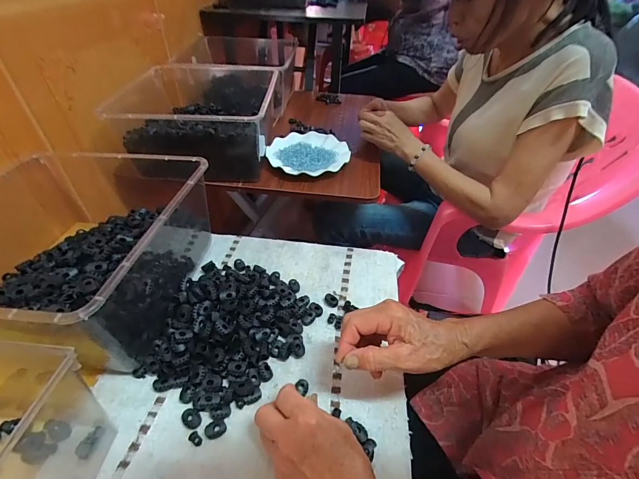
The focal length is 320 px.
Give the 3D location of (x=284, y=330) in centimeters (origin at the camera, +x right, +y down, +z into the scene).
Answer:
(-4.8, 12.4, 44.0)

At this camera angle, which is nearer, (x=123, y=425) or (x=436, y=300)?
(x=123, y=425)

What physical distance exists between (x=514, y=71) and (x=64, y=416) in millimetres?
852

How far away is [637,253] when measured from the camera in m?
0.308

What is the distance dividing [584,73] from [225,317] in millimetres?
637

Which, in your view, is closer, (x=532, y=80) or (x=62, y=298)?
(x=62, y=298)

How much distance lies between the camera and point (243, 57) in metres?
1.069

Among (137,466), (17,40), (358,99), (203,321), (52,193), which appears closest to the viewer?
(137,466)

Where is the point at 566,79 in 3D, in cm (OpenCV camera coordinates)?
(39.0, -25.2, 51.0)

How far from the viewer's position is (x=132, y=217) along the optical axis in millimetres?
509

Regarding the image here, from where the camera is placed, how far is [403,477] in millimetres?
329

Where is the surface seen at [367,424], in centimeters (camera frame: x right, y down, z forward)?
(5.3, 20.7, 36.2)

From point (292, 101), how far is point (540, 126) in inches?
24.77

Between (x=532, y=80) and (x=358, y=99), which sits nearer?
(x=532, y=80)

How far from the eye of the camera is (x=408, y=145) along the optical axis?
2.223 ft

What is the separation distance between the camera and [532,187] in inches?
22.90

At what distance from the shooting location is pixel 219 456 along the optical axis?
0.337 metres

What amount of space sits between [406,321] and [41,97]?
651 mm

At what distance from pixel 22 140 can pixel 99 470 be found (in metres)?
0.485

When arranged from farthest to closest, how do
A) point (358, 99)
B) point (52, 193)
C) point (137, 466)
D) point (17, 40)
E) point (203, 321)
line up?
point (358, 99), point (52, 193), point (17, 40), point (203, 321), point (137, 466)

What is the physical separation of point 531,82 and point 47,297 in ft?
2.548

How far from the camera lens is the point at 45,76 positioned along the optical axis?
1.722 feet

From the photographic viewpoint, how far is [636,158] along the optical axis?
2.100 feet
